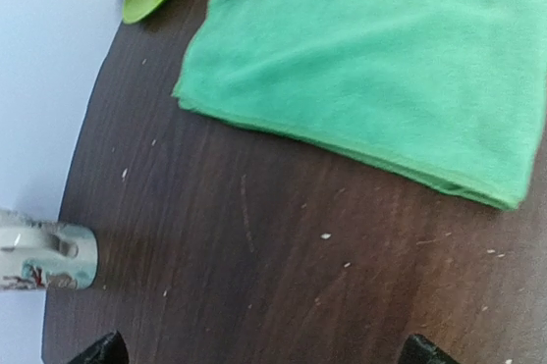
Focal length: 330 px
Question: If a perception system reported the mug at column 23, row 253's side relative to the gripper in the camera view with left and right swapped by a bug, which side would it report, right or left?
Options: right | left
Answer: right

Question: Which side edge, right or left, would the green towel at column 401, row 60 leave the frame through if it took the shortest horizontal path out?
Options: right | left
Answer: right

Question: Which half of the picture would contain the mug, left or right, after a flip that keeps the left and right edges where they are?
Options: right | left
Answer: left

